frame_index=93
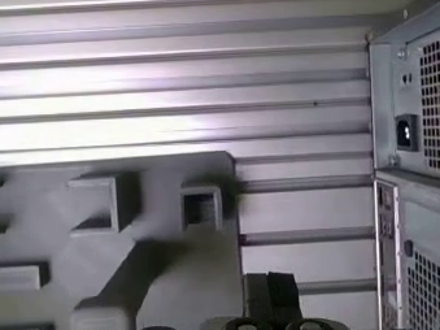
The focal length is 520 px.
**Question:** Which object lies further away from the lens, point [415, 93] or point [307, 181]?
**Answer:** The farther one is point [307, 181].

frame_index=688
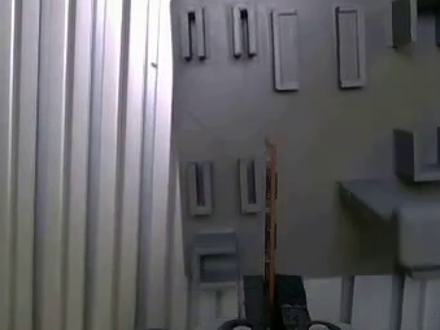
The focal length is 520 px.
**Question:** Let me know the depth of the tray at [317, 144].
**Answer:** Looks like 373 millimeters.

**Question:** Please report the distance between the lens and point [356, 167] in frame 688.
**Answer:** 375 millimeters or so.

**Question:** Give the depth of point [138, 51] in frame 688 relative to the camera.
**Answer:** 372 millimeters or so.

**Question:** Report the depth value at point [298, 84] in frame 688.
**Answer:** Maybe 364 millimeters.

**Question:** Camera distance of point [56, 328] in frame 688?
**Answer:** 399 millimeters from the camera.

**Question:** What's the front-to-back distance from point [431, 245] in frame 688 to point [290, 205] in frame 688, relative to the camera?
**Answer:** Looks like 136 millimeters.

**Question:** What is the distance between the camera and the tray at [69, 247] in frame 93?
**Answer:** 379 millimeters.

